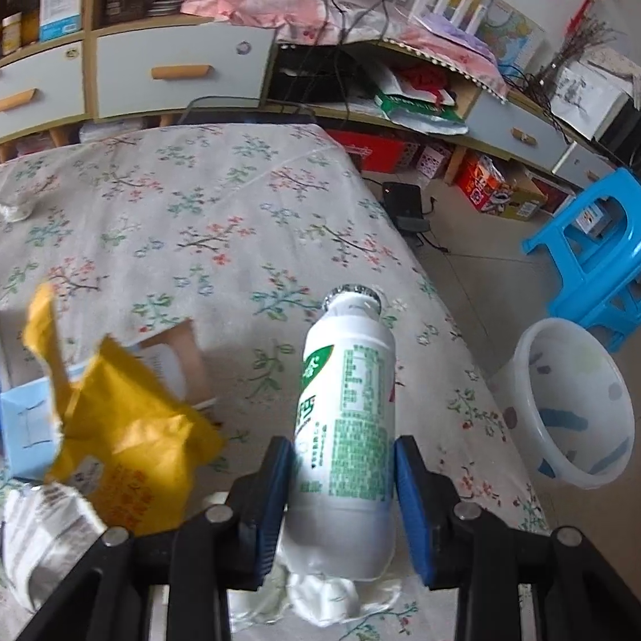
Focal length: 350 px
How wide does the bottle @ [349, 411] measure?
Around 3.2 centimetres.

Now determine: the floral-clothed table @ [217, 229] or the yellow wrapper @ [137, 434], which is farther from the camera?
The floral-clothed table.

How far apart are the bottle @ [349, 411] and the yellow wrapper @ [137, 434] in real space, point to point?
Around 9.2 centimetres.

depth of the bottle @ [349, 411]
Around 10.7 centimetres.

